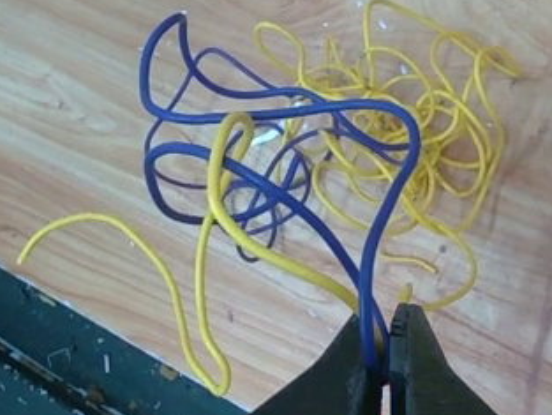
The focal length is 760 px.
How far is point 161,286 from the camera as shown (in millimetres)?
334

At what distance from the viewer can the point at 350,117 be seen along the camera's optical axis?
296mm

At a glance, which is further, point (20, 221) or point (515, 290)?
point (20, 221)

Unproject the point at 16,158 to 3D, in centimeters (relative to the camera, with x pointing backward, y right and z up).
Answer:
(-38.5, -11.8, 2.3)

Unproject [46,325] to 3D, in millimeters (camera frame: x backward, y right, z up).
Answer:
(-384, -106, -56)

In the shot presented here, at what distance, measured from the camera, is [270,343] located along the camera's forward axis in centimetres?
30.4

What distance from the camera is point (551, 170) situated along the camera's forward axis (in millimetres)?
254

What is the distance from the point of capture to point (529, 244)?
255mm

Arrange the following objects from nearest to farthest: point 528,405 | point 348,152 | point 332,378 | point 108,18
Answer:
point 332,378 < point 528,405 < point 348,152 < point 108,18

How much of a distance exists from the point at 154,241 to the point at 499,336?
0.510ft

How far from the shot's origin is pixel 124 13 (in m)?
0.363

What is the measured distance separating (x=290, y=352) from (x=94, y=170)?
128mm

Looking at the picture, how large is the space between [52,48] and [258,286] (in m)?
0.161

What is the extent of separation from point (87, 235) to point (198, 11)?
0.362 feet

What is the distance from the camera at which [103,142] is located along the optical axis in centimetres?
36.0

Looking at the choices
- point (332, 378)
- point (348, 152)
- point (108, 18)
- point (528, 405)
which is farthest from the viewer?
point (108, 18)

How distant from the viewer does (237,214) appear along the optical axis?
1.025 ft

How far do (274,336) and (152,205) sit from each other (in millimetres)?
82

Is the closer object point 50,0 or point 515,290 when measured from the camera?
point 515,290

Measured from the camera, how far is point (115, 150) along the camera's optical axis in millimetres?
356

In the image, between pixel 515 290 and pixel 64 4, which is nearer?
pixel 515 290

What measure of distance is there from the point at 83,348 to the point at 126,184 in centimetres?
8.2

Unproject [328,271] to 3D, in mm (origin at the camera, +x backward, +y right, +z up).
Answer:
(-294, 21, -25)
